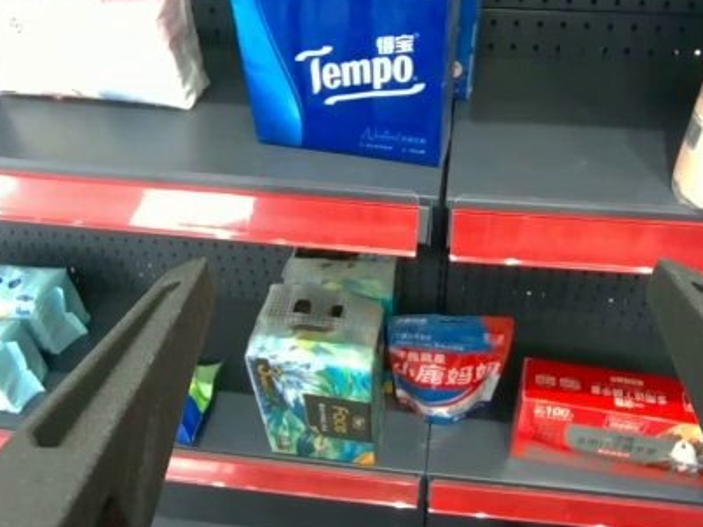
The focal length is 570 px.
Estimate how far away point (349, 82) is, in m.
0.43
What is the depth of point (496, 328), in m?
0.66
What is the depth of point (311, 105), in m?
0.45
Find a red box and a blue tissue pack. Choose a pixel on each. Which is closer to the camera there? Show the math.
Red box: pixel (607, 421), depth ≈ 64.7 cm
Blue tissue pack: pixel (344, 37), depth ≈ 40.8 cm
Comparison: 40.8 < 64.7
Answer: blue tissue pack
